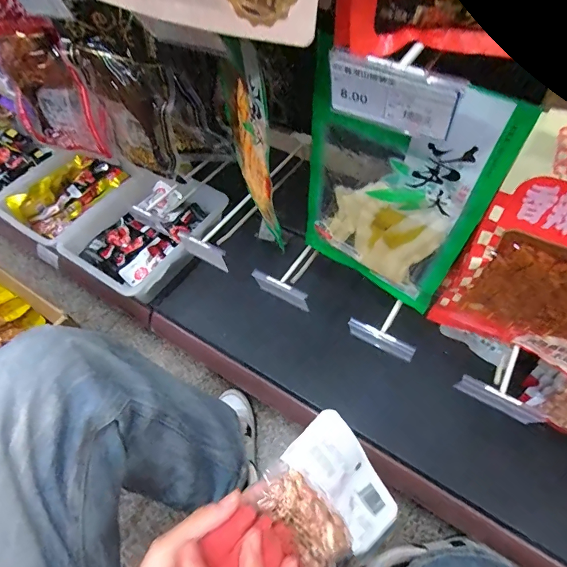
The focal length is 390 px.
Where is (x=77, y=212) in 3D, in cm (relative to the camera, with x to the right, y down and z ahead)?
(-52.6, -18.2, 99.3)

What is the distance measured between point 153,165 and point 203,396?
0.36 m

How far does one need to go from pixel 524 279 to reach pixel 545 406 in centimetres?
32.6

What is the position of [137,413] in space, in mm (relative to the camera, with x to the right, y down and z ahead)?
(-166, 149, 443)

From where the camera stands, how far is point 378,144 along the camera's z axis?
336 millimetres

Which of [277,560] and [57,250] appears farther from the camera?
[57,250]

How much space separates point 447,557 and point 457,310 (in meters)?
0.38

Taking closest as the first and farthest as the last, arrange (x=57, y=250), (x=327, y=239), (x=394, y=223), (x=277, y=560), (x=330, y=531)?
(x=277, y=560) → (x=330, y=531) → (x=394, y=223) → (x=327, y=239) → (x=57, y=250)

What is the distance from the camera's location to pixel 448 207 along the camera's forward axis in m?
0.34

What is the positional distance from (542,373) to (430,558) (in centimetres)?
31.0

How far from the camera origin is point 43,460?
340mm

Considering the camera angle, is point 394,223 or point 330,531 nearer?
point 330,531

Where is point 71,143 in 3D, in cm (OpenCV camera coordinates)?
(-33.8, -22.3, 62.0)

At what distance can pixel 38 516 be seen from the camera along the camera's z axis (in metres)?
0.33

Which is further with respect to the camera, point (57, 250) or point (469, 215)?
point (57, 250)

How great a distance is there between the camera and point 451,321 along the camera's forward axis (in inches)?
17.48

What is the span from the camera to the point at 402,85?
8.74 inches

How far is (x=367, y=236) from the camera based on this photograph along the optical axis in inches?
16.73

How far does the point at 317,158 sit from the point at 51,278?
39.97 inches

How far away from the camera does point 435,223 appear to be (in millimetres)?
358

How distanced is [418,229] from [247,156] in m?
0.22

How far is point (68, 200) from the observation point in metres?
1.02

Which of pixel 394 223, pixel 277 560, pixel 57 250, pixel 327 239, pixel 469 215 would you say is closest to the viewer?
pixel 277 560
